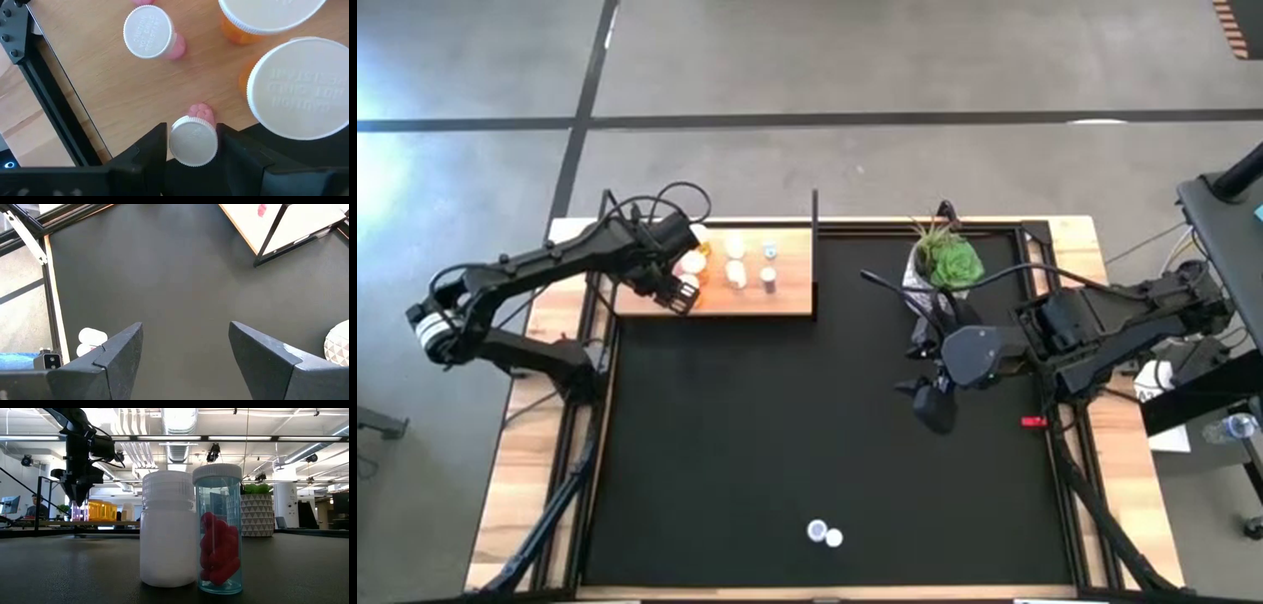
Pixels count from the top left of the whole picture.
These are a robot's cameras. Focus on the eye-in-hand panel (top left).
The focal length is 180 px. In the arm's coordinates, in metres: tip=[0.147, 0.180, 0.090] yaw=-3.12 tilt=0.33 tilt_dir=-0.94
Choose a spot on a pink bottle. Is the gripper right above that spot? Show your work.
Pink bottle: at (192, 142)
Going straight down, the gripper lands at: (192, 130)
Error right in the picture ≈ 0.001 m
Error up in the picture ≈ -0.004 m
Picture right, in the arm's axes = (cos(yaw), sin(yaw)) = (cos(-3.12), sin(-3.12)) = (-1.000, -0.022)
Picture up, in the arm's axes = (-sin(yaw), cos(yaw)) = (0.022, -1.000)
Move = error right × picture right + error up × picture up = 0.001 × (-1.000, -0.022) + (-0.004) × (0.022, -1.000) = (-0.001, 0.004) m
Goal = tip + move = (0.147, 0.180) + (-0.001, 0.004) = (0.146, 0.184) m
Length of the move = √((-0.001)² + 0.004²) = 0.004 m
Lined up (within 0.02 m)? 0.004 < 0.02, so yes
